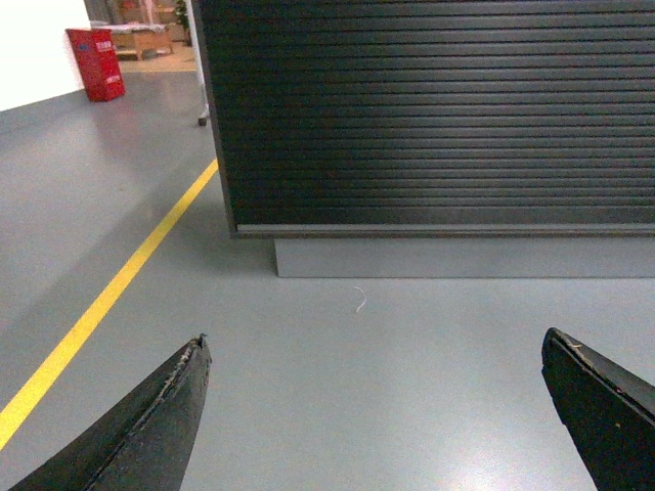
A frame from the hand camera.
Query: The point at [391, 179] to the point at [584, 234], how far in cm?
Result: approx. 49.3 centimetres
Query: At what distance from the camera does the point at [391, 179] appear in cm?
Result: approx. 92.1 centimetres
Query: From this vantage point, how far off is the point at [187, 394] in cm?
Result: approx. 8.8 centimetres
